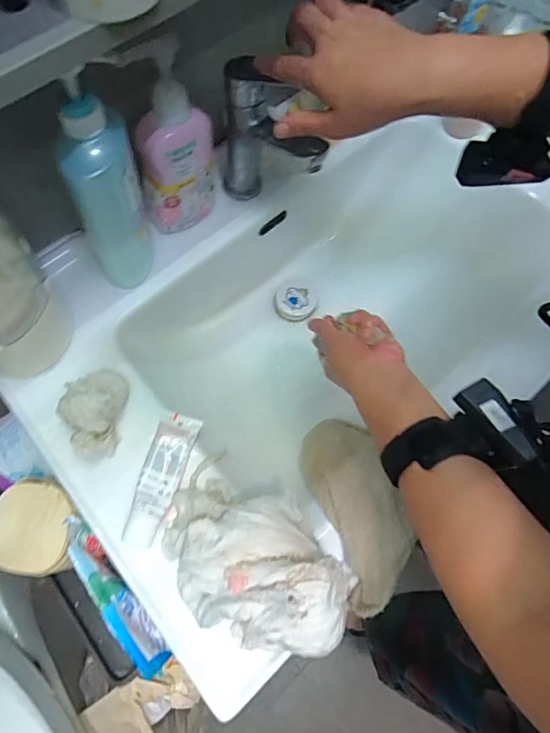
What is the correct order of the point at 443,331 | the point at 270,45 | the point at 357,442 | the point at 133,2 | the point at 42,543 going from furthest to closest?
the point at 443,331, the point at 270,45, the point at 357,442, the point at 42,543, the point at 133,2

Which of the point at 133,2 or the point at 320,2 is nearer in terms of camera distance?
the point at 133,2

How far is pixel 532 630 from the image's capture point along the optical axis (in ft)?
0.878

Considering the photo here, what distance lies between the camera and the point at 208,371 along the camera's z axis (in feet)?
2.090

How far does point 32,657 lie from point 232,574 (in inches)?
23.22

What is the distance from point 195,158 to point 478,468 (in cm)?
40.0

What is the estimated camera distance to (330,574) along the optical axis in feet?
1.227

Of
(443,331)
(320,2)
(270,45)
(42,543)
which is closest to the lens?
(320,2)

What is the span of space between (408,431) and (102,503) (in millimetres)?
304

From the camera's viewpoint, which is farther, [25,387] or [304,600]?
[25,387]

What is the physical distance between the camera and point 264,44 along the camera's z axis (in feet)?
1.872

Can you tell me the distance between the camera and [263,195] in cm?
61.3

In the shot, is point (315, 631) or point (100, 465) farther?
point (100, 465)

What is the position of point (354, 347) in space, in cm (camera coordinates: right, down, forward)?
(7.7, -2.0, 46.1)

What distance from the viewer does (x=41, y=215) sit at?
51.9 cm

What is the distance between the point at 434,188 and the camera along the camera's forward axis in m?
0.646

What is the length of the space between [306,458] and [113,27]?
42.6cm

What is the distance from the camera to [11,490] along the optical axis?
0.436m

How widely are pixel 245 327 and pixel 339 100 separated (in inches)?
14.88

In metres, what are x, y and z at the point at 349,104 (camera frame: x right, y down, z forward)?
(0.057, -0.210, 0.355)

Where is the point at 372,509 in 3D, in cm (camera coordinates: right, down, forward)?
(8.9, 13.4, 44.8)

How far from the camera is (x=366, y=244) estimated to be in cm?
70.5

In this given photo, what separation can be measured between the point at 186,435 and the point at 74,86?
330mm
